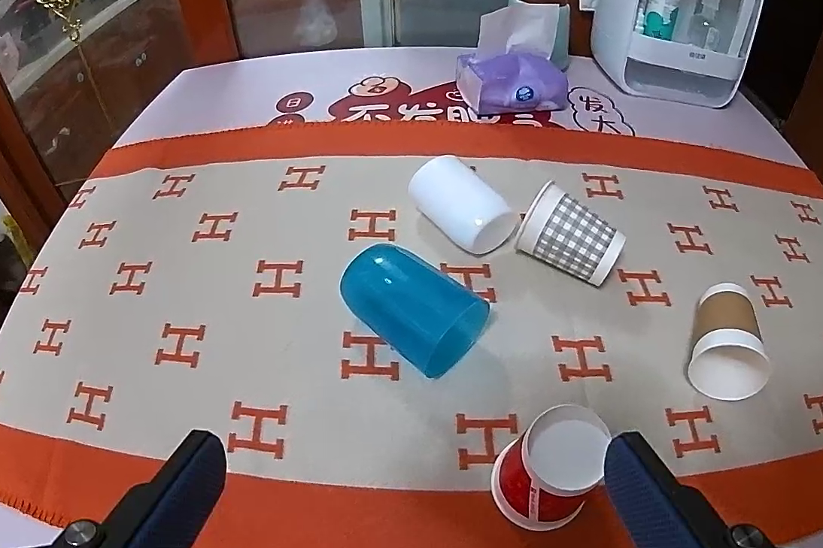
Q1. From the camera's view, to catch the grey checked paper cup located at [568, 236] before it topples sideways into the blue plastic cup located at [426, 314], put the support on its right or left side?
A1. left

Q2. Filling the blank in 'the grey checked paper cup located at [568, 236] is to the ___ of the blue plastic cup located at [426, 314]', which word makes it false, right or left?
A2. left

Q3. If you scatter-plot the objects' pixel coordinates on matplotlib's default y-up axes without inverting them, which of the white cup located at [450, 195] or the blue plastic cup located at [426, 314] is plotted lower?
A3. the white cup

Q4. Reading the picture downward from its upper edge, which comes last, the blue plastic cup located at [426, 314] or the white cup located at [450, 195]?
A4. the blue plastic cup

